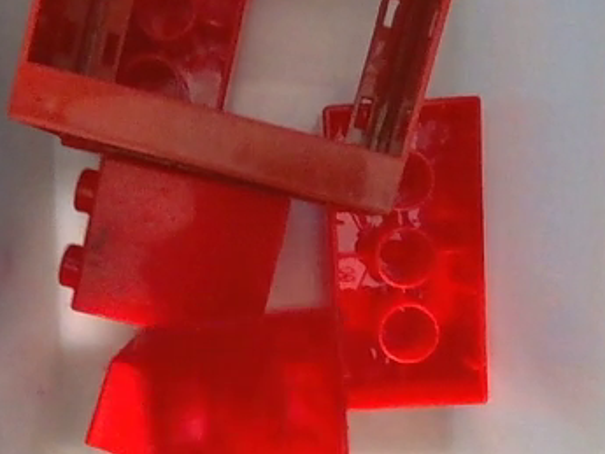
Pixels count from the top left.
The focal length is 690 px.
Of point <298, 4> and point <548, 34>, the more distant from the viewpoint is point <298, 4>.
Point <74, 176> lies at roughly sixteen centimetres from the camera.
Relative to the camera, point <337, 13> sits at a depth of seventeen centimetres.
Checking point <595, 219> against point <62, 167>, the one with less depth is point <595, 219>.
